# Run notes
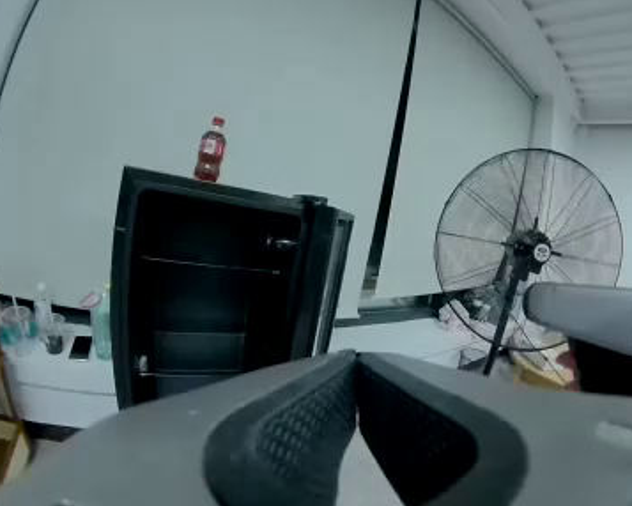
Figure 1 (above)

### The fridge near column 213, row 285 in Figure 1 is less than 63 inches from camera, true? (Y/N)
Y

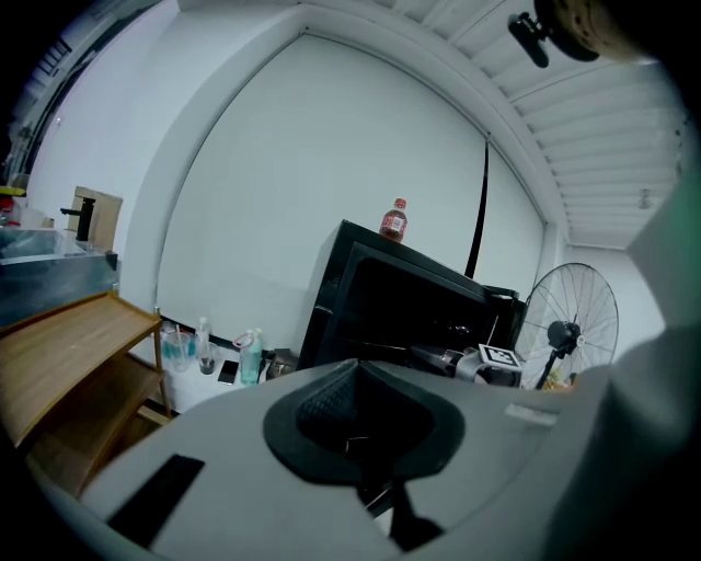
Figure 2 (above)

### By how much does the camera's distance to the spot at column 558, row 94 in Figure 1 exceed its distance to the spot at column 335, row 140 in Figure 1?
34.5 inches

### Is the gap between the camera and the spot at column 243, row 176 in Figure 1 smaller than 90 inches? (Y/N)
Y

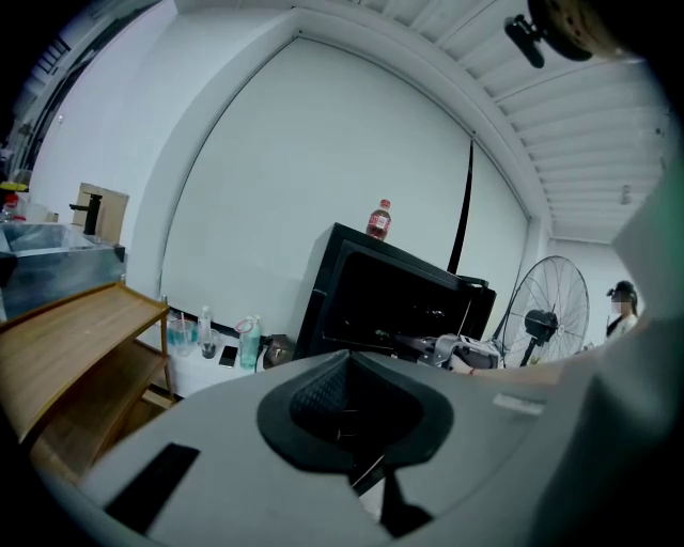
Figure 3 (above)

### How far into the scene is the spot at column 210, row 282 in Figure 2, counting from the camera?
23.0 inches

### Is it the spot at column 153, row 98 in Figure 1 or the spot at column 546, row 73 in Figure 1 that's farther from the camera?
the spot at column 546, row 73 in Figure 1

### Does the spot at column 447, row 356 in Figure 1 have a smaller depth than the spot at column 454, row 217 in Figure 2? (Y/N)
N

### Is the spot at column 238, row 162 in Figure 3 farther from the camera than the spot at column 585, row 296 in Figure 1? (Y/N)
Y

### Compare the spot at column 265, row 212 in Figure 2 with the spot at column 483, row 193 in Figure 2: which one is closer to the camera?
the spot at column 265, row 212 in Figure 2

